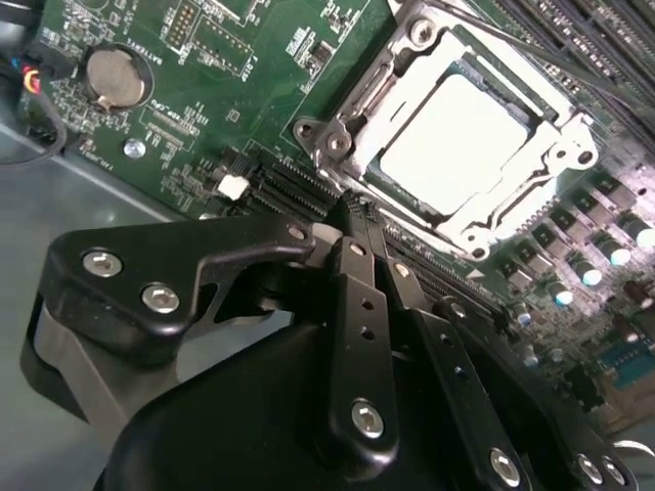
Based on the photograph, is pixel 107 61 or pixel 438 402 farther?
pixel 107 61

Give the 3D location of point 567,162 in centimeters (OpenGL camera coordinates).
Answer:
(9.2, 3.1, -15.2)

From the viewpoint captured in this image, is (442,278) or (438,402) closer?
(438,402)

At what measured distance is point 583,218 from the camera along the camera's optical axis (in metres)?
0.168

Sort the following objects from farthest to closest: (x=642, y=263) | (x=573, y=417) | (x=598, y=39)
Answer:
(x=642, y=263)
(x=598, y=39)
(x=573, y=417)

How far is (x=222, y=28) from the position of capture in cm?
13.8

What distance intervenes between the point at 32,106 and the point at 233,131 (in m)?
0.078

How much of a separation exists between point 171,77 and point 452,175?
111mm

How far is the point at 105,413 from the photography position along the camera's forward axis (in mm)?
64

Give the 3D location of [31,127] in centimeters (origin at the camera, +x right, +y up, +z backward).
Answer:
(-11.4, 4.5, -15.6)

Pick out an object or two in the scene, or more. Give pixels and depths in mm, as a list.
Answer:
- green board (235,92): 149 mm
- dull silver cpu (466,143): 148 mm
- silver-grey cpu cover (353,113): 145 mm

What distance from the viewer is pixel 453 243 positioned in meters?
0.178

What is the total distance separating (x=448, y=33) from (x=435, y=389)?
0.111 m

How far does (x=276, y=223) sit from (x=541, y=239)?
0.126 meters

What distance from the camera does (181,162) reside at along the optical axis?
0.542ft

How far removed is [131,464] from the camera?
50 millimetres

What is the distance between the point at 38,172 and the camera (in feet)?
0.489

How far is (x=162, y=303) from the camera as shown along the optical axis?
0.069 meters
